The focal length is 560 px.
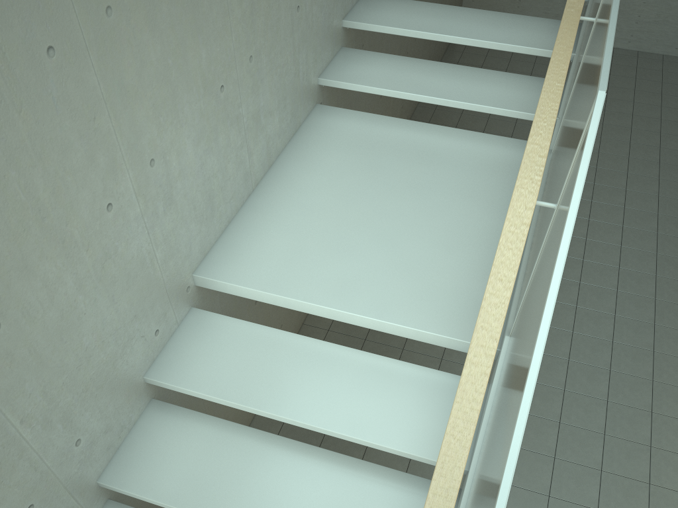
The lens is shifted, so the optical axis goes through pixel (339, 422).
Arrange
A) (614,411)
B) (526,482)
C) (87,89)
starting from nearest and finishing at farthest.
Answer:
(87,89)
(526,482)
(614,411)

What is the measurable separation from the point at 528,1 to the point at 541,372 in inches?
249

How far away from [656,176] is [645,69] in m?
2.52

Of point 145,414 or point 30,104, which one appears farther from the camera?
point 145,414

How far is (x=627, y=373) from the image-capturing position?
4450 mm

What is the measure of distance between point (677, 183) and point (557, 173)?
4.68 metres

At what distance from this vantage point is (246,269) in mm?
2777

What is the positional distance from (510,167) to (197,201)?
185cm

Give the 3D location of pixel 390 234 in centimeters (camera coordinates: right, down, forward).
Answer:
(27, -98, 294)

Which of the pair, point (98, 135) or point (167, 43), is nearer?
point (98, 135)

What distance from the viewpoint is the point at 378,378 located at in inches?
102

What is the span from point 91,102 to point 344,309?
1.26 metres

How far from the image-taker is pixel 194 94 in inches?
93.1

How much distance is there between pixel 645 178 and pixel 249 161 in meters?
4.91

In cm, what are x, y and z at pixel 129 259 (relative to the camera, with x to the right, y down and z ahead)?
(-84, -65, 224)

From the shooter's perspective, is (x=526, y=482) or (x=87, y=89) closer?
(x=87, y=89)

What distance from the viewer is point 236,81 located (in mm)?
2656

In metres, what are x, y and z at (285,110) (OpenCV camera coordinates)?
(-0.31, -1.81, 3.27)

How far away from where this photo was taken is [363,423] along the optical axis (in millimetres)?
2439

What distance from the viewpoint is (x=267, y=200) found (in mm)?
3100

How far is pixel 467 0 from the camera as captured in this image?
7879 mm

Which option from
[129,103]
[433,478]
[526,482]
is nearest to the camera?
[433,478]

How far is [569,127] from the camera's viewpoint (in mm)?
2425
